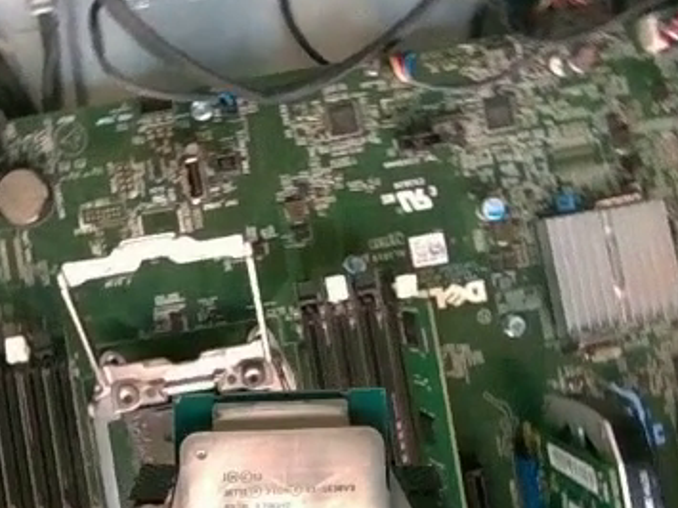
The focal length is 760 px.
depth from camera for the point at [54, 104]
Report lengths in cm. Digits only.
28.4
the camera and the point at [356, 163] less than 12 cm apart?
No.
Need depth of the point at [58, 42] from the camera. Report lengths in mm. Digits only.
287
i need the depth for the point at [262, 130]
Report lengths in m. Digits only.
0.281
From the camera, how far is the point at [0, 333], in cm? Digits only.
27.1
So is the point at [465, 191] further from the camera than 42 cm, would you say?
No.
